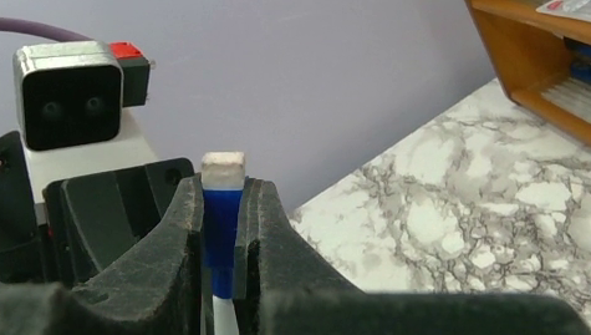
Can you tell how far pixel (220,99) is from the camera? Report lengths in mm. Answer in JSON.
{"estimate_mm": 761}
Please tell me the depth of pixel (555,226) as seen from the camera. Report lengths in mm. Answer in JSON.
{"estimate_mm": 530}
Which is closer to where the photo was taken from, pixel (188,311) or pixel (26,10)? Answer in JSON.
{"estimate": "pixel (188,311)"}
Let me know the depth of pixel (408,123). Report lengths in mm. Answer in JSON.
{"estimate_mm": 852}
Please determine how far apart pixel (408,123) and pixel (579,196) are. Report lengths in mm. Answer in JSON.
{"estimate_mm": 337}
